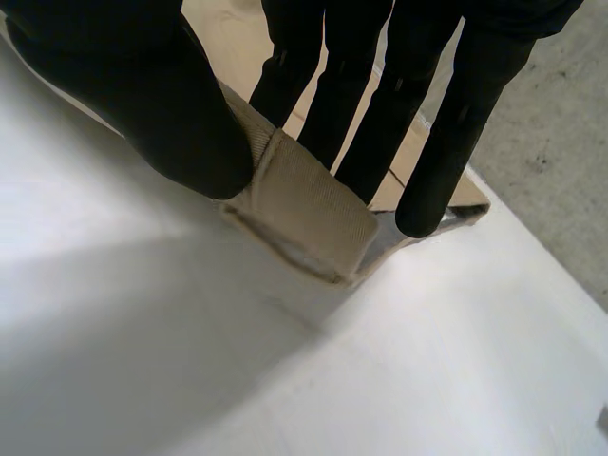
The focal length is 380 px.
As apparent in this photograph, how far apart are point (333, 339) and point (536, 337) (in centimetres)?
23.5

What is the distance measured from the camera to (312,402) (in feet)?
0.499

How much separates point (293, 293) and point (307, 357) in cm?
3.1

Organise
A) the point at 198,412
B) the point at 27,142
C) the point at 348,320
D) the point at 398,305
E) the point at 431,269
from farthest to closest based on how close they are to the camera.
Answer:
1. the point at 431,269
2. the point at 398,305
3. the point at 348,320
4. the point at 27,142
5. the point at 198,412

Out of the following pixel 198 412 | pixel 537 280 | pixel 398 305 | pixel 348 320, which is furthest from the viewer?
pixel 537 280

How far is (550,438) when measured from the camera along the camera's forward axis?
0.780 ft

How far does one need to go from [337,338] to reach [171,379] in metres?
0.083

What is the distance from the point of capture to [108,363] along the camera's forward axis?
4.66 inches

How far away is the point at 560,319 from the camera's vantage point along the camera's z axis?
0.381m

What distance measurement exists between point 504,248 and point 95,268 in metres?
0.420

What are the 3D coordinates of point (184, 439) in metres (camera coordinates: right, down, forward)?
(-0.037, 0.068, 0.117)

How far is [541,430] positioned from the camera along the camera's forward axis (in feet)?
0.782

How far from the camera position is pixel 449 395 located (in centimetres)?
20.6

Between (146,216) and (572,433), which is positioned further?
(572,433)

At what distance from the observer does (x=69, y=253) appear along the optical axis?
0.133 meters

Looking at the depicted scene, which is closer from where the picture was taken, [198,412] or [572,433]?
[198,412]

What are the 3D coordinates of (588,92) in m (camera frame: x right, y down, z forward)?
(0.386, -0.177, 0.497)

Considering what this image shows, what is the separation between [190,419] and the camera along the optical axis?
0.399ft

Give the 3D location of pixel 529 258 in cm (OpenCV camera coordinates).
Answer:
(28.3, 4.2, 45.9)

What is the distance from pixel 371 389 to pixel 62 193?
0.158 metres

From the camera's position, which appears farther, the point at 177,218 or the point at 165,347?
the point at 177,218

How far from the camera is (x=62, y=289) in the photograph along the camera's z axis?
125 millimetres

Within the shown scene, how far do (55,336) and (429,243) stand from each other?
0.269 meters
